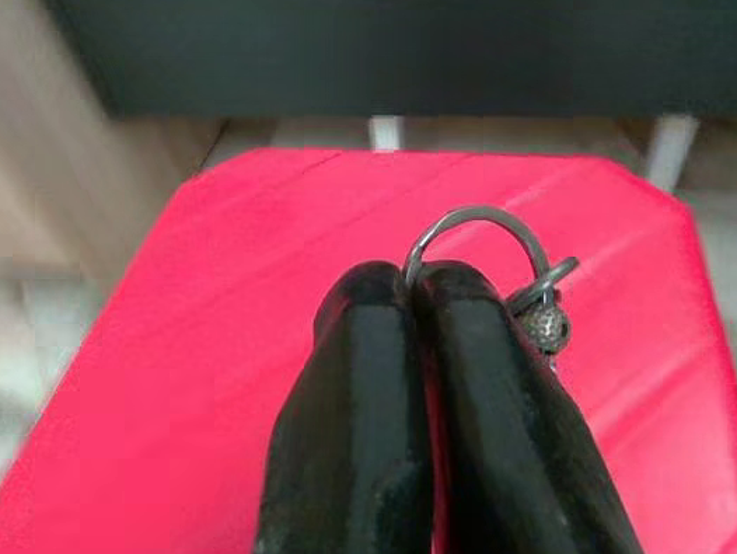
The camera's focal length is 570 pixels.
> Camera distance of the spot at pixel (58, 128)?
By my estimate, the spot at pixel (58, 128) is 0.696 metres from the camera.
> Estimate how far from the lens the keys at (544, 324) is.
In this image, the depth of the keys at (544, 324) is roughly 0.093 metres.
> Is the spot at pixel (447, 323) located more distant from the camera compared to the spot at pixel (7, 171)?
No
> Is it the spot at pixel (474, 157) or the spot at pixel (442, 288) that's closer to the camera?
Looking at the spot at pixel (474, 157) and the spot at pixel (442, 288), what sits nearer the lens is the spot at pixel (442, 288).
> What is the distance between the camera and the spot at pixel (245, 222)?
The spot at pixel (245, 222) lies at roughly 0.283 metres from the camera.
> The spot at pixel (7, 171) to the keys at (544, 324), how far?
The distance of the spot at pixel (7, 171) from the keys at (544, 324) is about 0.707 metres.
